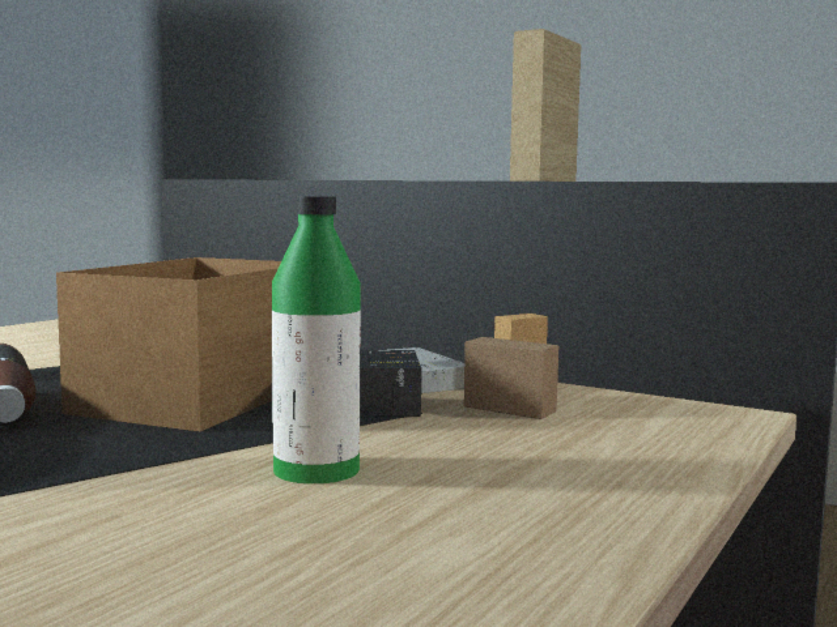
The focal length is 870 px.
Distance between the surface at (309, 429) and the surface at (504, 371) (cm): 27.2 cm
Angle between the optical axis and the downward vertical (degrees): 82 degrees
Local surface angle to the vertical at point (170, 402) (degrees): 0 degrees
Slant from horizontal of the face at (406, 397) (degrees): 90 degrees
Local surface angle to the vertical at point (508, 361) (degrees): 0 degrees
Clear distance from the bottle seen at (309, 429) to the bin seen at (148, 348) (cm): 12.0 cm
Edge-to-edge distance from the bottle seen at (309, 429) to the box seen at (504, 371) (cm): 20.9 cm
